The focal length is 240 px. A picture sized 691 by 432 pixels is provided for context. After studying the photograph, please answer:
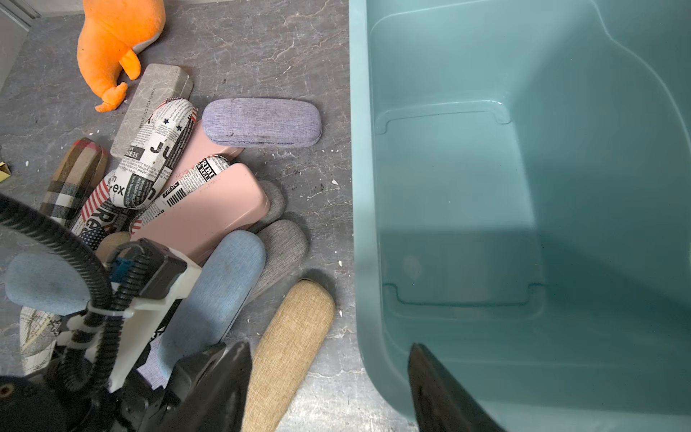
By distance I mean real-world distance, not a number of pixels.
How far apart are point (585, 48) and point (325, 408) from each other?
0.396 meters

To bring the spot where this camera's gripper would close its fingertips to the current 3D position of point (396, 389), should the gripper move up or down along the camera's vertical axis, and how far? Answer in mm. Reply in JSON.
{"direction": "down", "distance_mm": 28}

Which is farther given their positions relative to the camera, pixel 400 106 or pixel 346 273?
pixel 400 106

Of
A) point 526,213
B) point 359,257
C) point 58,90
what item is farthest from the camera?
point 58,90

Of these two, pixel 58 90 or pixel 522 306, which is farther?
pixel 58 90

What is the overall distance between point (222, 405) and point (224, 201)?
9.70 inches

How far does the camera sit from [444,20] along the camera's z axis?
8.53 inches

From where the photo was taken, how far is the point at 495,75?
28.0 centimetres

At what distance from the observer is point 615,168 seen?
7.46 inches

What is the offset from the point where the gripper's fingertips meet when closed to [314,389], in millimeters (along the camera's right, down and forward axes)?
(-21, 135, 182)

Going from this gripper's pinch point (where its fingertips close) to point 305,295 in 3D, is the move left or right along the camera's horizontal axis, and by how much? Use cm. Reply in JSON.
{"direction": "left", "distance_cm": 3.1}

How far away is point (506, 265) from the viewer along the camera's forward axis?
0.279 meters

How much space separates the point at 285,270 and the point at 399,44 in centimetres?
25.8

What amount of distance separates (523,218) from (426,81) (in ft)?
0.626

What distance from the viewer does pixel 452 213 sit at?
30.2 centimetres

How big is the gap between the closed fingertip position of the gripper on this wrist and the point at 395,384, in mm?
46

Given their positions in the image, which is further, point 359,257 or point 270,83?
point 270,83

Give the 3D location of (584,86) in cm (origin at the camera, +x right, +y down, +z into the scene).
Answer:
(20.8, -10.0, 19.9)

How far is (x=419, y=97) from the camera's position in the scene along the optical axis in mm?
315

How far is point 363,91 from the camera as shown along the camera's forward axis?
0.502 feet

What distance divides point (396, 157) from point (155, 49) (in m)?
0.491

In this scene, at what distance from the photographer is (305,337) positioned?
0.259 m

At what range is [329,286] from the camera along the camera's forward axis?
30.3 centimetres

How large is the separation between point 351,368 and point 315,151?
26.7 centimetres

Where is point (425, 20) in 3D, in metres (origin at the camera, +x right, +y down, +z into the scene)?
(0.084, -0.164, 0.217)

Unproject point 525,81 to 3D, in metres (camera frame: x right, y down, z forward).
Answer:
(0.212, -0.138, 0.265)

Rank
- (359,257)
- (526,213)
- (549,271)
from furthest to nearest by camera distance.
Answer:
1. (526,213)
2. (549,271)
3. (359,257)
